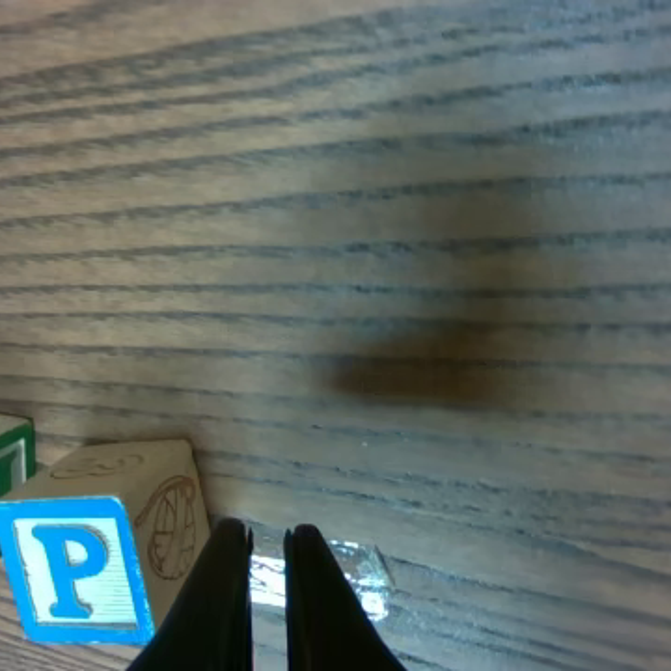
how far is the blue-faced cube at [103, 524] in front of gripper along the direction its pointing
Reply in plain English. -> 1.4 centimetres more.
How far do I need to slide sideways to line up with the blue-faced cube at [103, 524]? Reply in plain English. -> Should be 3.3 centimetres left.
